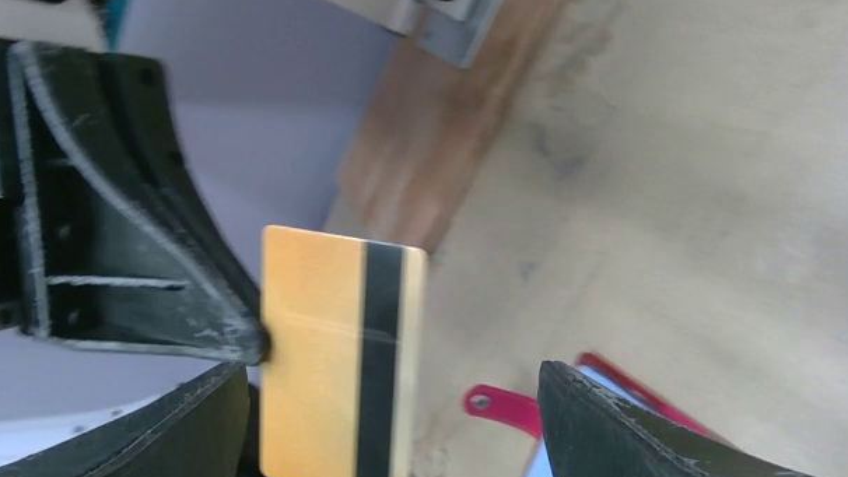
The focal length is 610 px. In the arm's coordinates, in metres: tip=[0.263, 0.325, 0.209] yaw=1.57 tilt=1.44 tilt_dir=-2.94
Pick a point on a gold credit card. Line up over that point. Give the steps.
Gold credit card: at (337, 367)
Going straight down, the gripper lands at: (804, 466)
Error right in the image ≈ -0.031 m
Error up in the image ≈ 0.014 m
Image right, in the arm's axes = (cos(yaw), sin(yaw)) = (cos(1.57), sin(1.57)) = (0.001, 1.000)
Image up, in the arm's axes = (-sin(yaw), cos(yaw)) = (-1.000, 0.001)
Move = error right × image right + error up × image up = -0.031 × (0.001, 1.000) + 0.014 × (-1.000, 0.001) = (-0.014, -0.031) m
New position = tip + move = (0.263, 0.325) + (-0.014, -0.031) = (0.249, 0.294) m
Distance to move = √((-0.014)² + (-0.031)²) = 0.034 m
Already lined up (within 0.02 m)? 0.034 ≥ 0.02, so no
